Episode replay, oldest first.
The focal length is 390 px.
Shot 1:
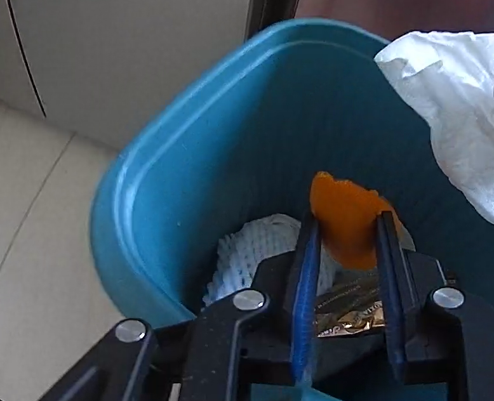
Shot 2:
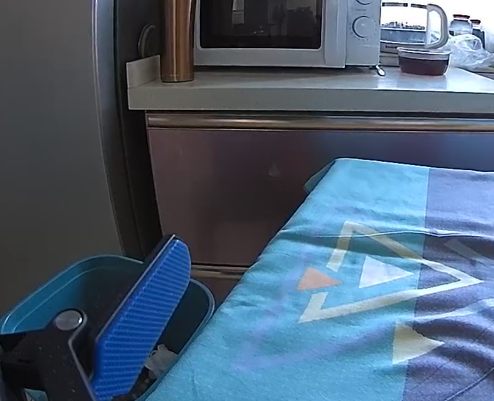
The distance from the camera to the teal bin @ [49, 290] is 38.6cm.
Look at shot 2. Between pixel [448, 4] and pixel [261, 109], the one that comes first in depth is pixel [261, 109].
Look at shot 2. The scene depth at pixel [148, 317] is 9.7cm.
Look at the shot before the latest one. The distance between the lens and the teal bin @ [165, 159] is 17.8cm.
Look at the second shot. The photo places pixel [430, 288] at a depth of 27.9cm.
